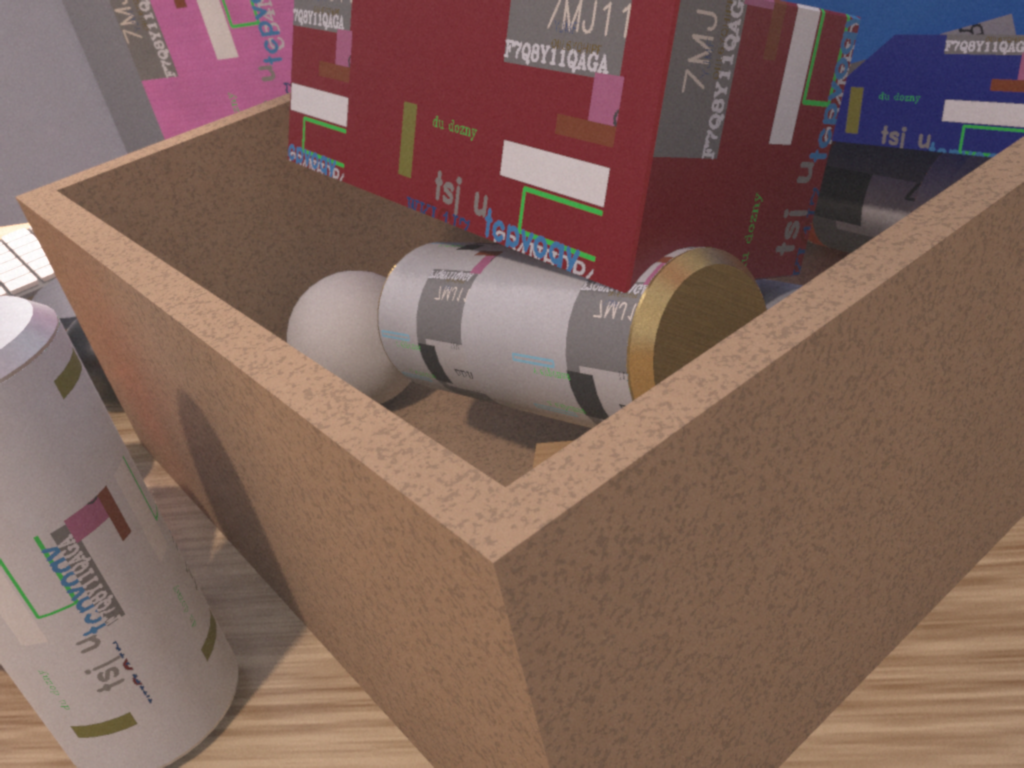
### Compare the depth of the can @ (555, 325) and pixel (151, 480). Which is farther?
pixel (151, 480)

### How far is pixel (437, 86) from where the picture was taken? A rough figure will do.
roughly 28 cm

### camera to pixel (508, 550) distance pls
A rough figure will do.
roughly 14 cm

